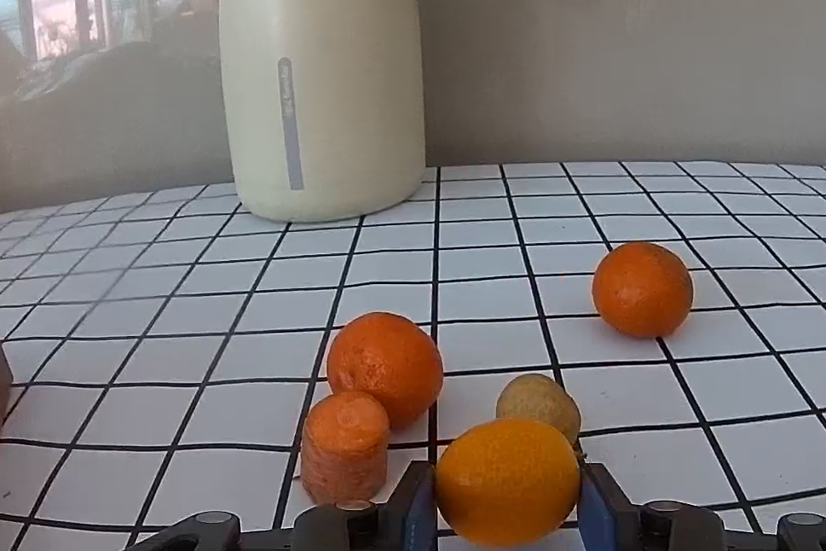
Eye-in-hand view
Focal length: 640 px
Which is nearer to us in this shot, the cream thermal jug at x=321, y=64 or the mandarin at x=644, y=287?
The mandarin
